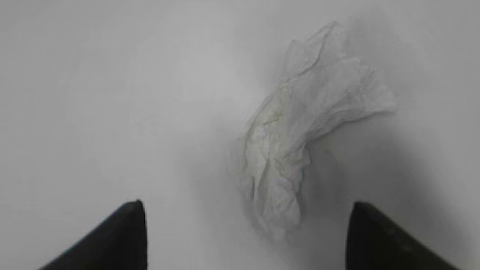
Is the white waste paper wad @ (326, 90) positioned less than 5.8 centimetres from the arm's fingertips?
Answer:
no
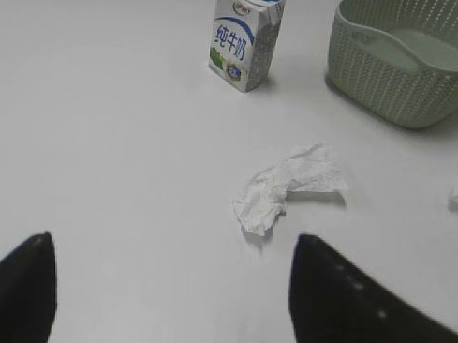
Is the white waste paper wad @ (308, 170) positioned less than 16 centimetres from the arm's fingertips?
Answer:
no
